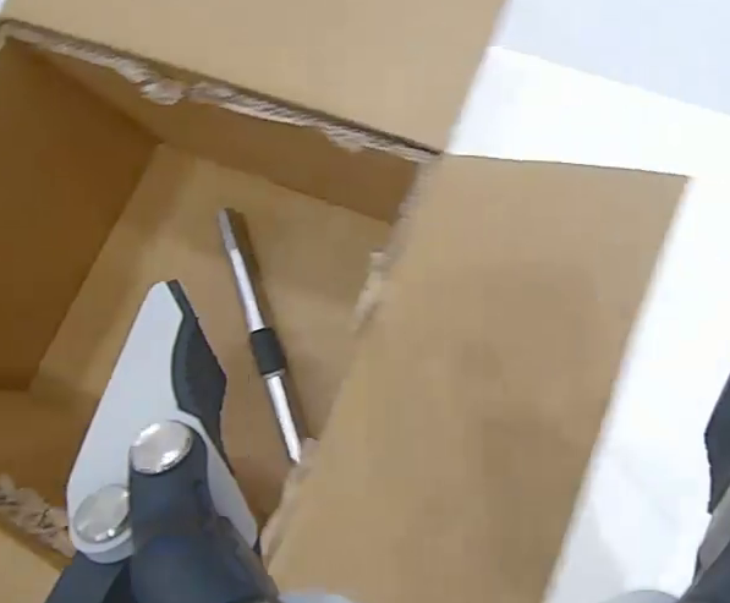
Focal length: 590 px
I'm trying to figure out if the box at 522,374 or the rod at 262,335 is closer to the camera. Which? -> Should be the box.
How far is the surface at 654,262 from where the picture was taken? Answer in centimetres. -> That's 20 cm.
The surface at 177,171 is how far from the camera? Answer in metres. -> I'd say 0.50 m.
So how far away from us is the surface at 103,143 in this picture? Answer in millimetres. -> Close to 471 mm.
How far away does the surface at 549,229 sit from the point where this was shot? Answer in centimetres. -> Close to 23 cm.
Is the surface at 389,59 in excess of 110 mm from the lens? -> Yes.
